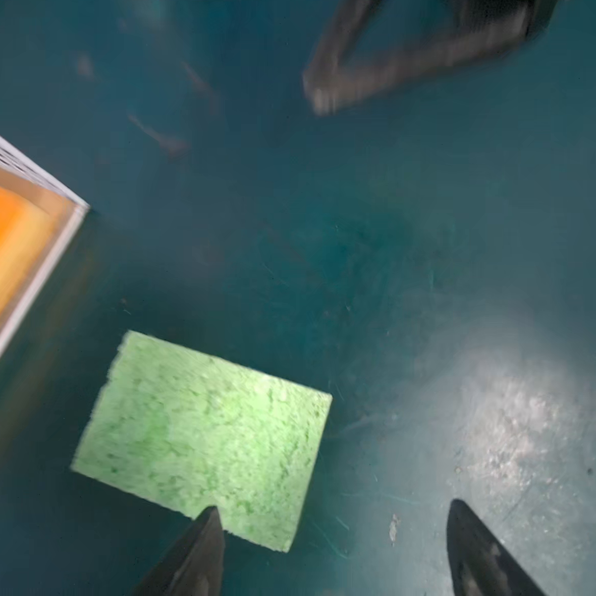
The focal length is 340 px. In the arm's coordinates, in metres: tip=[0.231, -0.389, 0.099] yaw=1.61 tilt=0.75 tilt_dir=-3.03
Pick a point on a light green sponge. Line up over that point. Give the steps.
Light green sponge: at (204, 439)
Spot straight below the gripper: (339, 479)
Error right in the image ≈ -0.066 m
Error up in the image ≈ 0.020 m
Image right, in the arm's axes = (cos(yaw), sin(yaw)) = (cos(1.61), sin(1.61)) = (-0.039, 0.999)
Image up, in the arm's axes = (-sin(yaw), cos(yaw)) = (-0.999, -0.039)
Move = error right · image right + error up · image up = -0.066 · (-0.039, 0.999) + 0.020 · (-0.999, -0.039) = (-0.017, -0.067) m
Goal = tip + move = (0.231, -0.389) + (-0.017, -0.067) = (0.214, -0.456) m
Distance to move = √((-0.017)² + (-0.067)²) = 0.069 m
Lined up already (within 0.02 m)? 0.069 ≥ 0.02, so no
